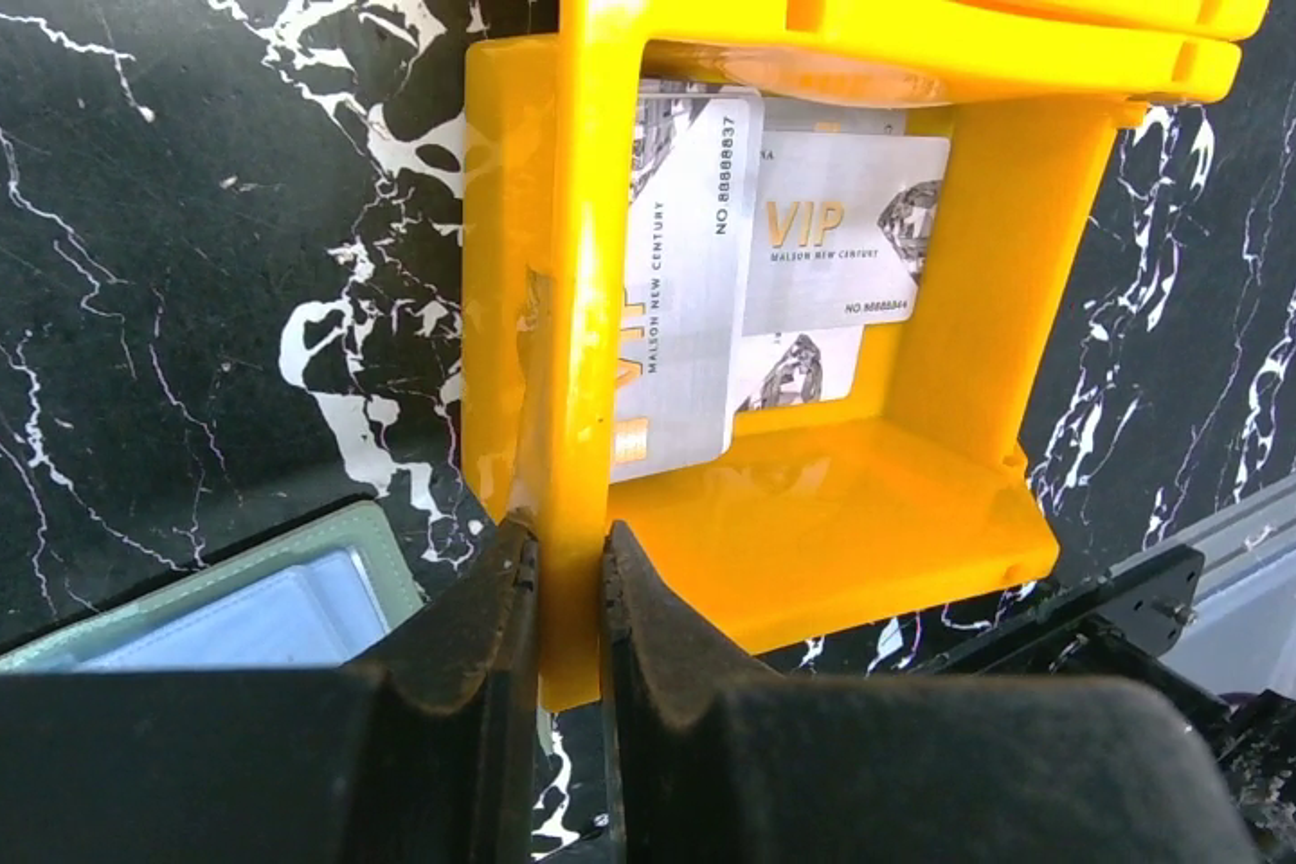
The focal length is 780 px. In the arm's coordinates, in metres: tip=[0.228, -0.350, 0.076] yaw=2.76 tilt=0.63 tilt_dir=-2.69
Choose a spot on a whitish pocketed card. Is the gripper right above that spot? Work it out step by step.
Whitish pocketed card: at (693, 179)
Going straight down, the gripper lands at: (509, 467)
Gap right in the image ≈ 0.045 m
Gap up in the image ≈ 0.060 m
Image right, in the arm's axes = (cos(yaw), sin(yaw)) = (cos(2.76), sin(2.76)) = (-0.928, 0.372)
Image up, in the arm's axes = (-sin(yaw), cos(yaw)) = (-0.372, -0.928)
Move = gap right * image right + gap up * image up = 0.045 * (-0.928, 0.372) + 0.060 * (-0.372, -0.928) = (-0.064, -0.039) m
Target = tip + move = (0.228, -0.350) + (-0.064, -0.039) = (0.164, -0.389) m
Distance to move = sqrt((-0.064)^2 + (-0.039)^2) = 0.075 m
Lined up (within 0.02 m)? 0.075 >= 0.02, so no
